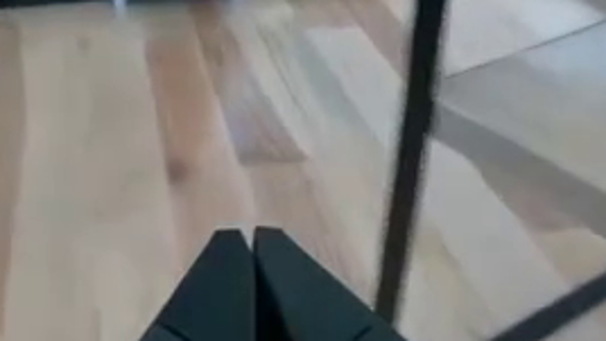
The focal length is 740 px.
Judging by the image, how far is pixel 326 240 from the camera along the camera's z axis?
1.265 ft

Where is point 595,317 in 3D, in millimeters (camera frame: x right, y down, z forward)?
(125, 64, 353)

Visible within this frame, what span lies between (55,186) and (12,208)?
30mm

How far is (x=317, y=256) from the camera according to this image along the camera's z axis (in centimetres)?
37.5

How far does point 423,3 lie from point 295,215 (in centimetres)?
21.8

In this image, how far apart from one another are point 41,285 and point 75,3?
37.0cm

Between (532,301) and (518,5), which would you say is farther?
(518,5)

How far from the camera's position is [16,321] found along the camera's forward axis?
323mm

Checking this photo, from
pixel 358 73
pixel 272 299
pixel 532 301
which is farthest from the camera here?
pixel 358 73

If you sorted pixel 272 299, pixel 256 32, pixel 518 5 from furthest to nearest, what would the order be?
1. pixel 518 5
2. pixel 256 32
3. pixel 272 299

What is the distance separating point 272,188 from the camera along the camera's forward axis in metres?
0.420

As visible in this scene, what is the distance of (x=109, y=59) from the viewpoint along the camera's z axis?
1.790ft

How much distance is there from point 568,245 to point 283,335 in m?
0.342

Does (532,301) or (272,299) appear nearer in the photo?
(272,299)

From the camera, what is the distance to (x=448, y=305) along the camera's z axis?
1.158 feet

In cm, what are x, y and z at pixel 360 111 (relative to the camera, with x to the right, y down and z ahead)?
(3.5, -3.9, 49.4)

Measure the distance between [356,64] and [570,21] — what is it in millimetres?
190

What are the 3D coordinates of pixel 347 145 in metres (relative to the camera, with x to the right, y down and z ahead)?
(0.024, -0.015, 0.460)

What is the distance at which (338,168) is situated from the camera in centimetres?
44.1

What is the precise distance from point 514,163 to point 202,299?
0.132 meters

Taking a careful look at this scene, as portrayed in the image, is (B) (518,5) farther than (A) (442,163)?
Yes

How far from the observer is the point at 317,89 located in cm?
51.9

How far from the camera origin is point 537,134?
19.6cm
